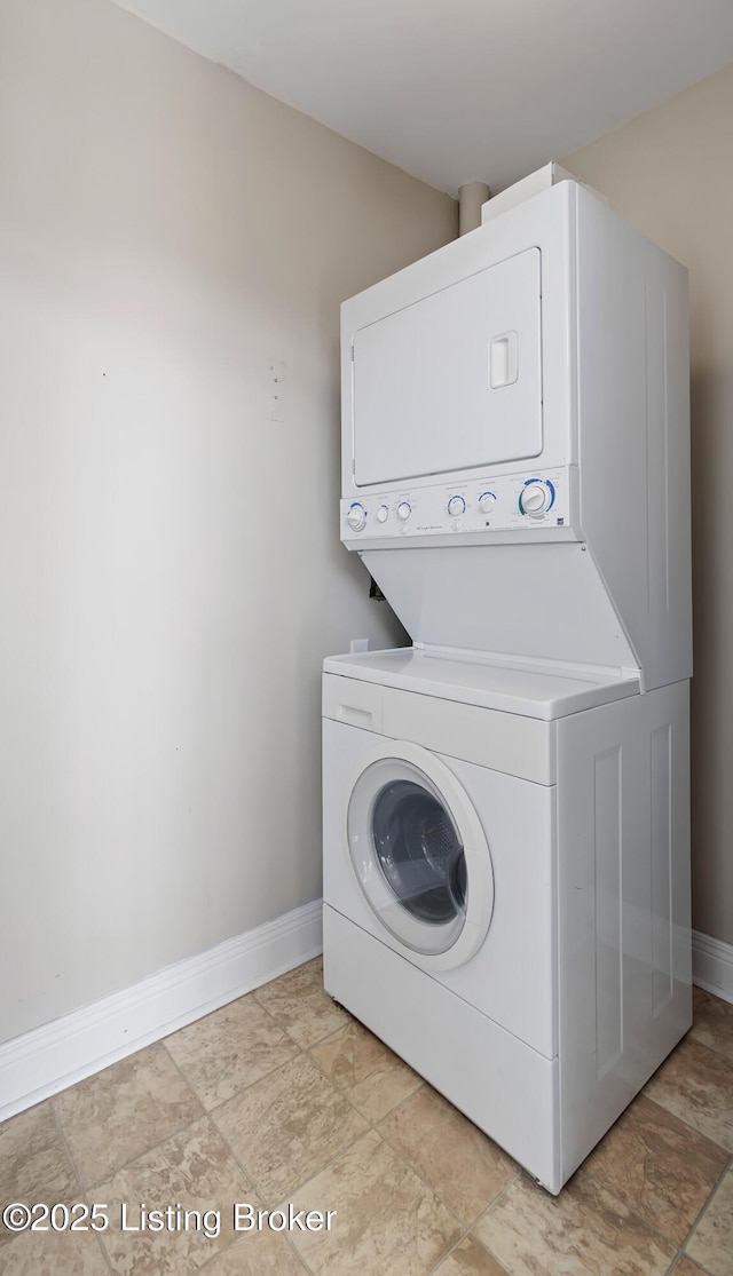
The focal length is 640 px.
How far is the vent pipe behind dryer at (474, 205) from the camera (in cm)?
226.6
